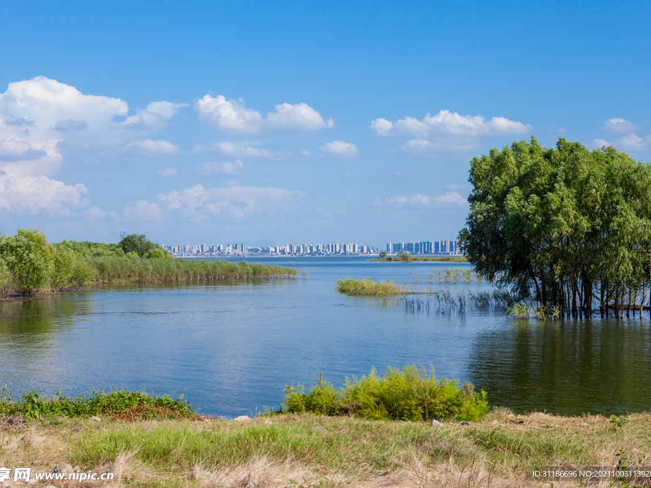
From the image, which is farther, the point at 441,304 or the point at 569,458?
the point at 441,304

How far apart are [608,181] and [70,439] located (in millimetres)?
37430

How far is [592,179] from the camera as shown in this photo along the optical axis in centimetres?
3492

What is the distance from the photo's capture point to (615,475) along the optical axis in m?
7.15

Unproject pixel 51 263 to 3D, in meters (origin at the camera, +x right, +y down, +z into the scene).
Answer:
(-30.67, 2.17, 59.16)

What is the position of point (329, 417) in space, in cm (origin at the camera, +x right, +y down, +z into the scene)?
(9, 412, 1247)

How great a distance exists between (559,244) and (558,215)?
2719mm

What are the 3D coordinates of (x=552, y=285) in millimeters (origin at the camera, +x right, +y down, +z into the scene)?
(17161, 3144, 39737)

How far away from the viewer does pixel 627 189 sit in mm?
35405

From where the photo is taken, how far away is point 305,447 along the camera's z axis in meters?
8.17

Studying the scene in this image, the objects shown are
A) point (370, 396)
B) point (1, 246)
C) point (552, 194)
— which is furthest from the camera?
point (1, 246)

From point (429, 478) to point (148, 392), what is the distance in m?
14.8

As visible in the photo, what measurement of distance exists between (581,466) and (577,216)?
3039 cm

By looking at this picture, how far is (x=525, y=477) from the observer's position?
7.21 m

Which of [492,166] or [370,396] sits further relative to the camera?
[492,166]

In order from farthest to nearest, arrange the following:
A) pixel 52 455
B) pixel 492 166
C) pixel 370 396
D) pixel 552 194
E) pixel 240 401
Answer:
pixel 492 166 → pixel 552 194 → pixel 240 401 → pixel 370 396 → pixel 52 455

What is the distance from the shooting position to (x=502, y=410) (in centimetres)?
1515

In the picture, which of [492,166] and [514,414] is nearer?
[514,414]

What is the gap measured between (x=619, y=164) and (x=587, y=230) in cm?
590

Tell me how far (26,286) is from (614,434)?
200 feet

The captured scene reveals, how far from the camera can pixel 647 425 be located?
11308 mm

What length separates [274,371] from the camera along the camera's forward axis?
23.1 metres

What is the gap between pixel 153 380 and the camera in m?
21.7
